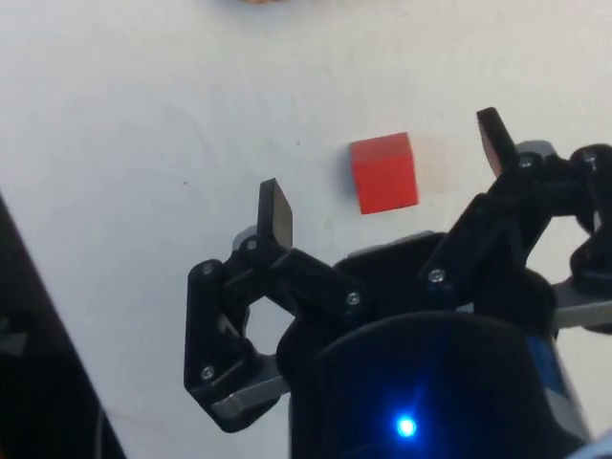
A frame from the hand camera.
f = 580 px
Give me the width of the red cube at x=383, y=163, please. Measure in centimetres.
4.8
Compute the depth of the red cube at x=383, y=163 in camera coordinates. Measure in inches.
18.4
